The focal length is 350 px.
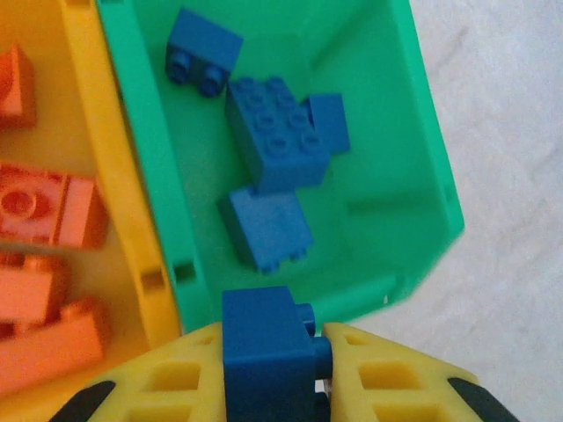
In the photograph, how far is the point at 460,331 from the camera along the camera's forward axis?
241 mm

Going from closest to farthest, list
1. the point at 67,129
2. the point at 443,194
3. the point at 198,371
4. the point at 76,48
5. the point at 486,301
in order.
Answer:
the point at 198,371
the point at 76,48
the point at 443,194
the point at 67,129
the point at 486,301

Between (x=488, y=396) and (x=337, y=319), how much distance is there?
0.370 ft

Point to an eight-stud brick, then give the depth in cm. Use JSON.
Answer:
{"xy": [274, 132], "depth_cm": 15.7}

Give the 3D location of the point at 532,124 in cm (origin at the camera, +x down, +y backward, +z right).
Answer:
(-7.1, -27.6, 20.7)

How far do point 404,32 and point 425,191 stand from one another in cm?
6.7

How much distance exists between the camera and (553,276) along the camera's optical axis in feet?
0.901

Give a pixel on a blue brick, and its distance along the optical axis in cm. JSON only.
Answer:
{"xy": [265, 347], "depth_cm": 7.3}

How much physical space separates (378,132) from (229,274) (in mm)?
106

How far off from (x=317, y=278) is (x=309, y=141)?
80 mm

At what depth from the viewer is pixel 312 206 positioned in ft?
0.679

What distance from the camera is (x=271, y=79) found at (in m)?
0.178

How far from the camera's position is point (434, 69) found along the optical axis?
246 mm

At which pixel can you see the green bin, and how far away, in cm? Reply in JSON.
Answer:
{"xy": [431, 176], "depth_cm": 14.5}

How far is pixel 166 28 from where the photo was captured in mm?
169

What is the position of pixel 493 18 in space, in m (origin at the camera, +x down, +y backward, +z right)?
(-0.152, -0.268, 0.171)

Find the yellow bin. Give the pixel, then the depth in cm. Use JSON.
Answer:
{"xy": [106, 168], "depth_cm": 10.2}

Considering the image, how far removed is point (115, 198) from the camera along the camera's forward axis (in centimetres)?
10.2

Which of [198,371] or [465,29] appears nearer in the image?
[198,371]

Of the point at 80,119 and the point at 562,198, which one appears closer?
the point at 80,119

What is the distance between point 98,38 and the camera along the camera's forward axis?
0.340 feet
